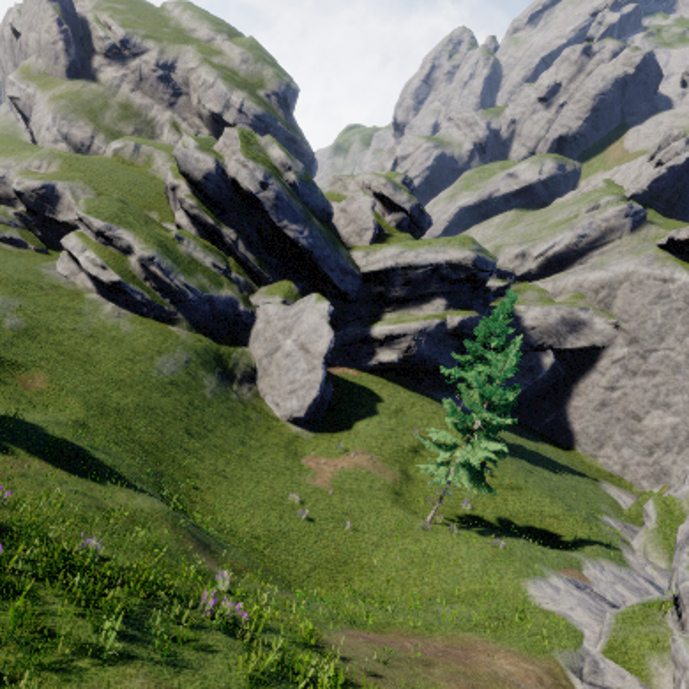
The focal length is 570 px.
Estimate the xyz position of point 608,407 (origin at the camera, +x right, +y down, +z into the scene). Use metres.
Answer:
(22.56, 5.23, 53.02)

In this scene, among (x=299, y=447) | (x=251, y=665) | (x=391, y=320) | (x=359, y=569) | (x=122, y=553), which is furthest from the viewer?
(x=391, y=320)

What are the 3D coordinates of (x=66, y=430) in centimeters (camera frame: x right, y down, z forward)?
(-1239, 376, 2394)

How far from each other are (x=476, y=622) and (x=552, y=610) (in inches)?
126

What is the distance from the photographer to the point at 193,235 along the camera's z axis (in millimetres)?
42802

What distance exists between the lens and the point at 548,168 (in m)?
81.9

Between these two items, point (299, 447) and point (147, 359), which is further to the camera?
point (299, 447)

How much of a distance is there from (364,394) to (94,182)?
2884 cm

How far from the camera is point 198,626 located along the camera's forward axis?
1306cm

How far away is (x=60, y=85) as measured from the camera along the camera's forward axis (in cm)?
6120

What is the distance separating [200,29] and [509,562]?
71.4 metres

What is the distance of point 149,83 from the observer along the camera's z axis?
63740 millimetres

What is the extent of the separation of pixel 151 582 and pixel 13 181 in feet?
141

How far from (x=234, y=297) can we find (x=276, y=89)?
37.6 meters

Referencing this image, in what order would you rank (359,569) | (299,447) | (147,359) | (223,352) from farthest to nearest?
1. (223,352)
2. (299,447)
3. (147,359)
4. (359,569)

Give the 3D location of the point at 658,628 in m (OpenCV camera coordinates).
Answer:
(10.13, 9.25, 20.70)

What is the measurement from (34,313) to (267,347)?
16.4 metres

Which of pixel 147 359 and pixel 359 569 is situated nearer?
pixel 359 569

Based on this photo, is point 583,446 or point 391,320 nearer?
point 391,320

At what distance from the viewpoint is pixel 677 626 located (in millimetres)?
20585

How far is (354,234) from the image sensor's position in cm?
5045

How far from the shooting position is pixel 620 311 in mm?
53370

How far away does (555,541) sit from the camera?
113ft
